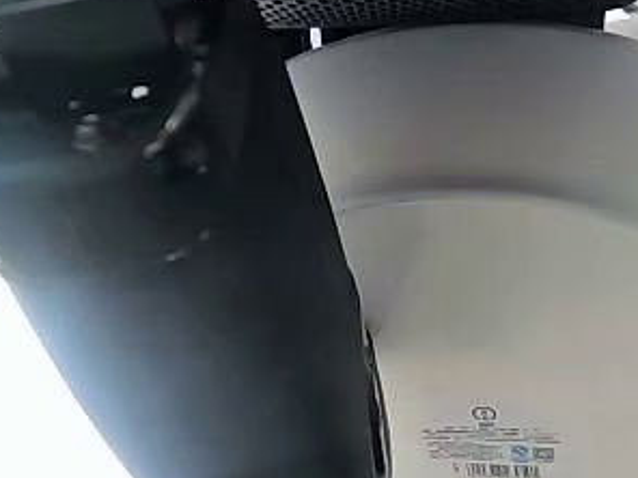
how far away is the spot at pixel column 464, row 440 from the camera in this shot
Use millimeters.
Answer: Approximately 153 mm.
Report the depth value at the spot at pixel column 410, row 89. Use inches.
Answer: Its depth is about 4.7 in.
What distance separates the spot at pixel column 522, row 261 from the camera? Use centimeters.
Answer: 11.5 cm.
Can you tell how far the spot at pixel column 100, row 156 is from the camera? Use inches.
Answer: Estimated at 2.2 in.
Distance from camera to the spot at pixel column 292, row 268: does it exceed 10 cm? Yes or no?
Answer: no
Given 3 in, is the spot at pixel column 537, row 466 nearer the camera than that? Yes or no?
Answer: no
